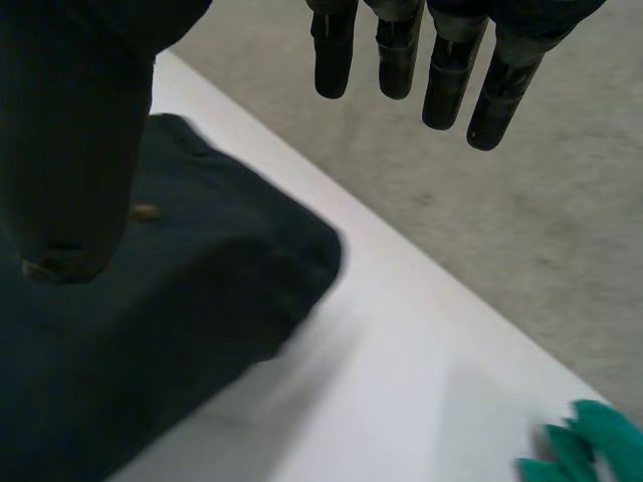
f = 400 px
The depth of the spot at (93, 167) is 73 millimeters.
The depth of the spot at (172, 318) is 178 millimeters.
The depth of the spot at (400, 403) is 317 millimeters.
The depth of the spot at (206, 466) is 198 millimeters.
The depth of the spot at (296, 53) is 688 millimeters.
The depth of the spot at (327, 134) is 696 millimeters.
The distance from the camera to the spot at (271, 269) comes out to 228 millimeters.
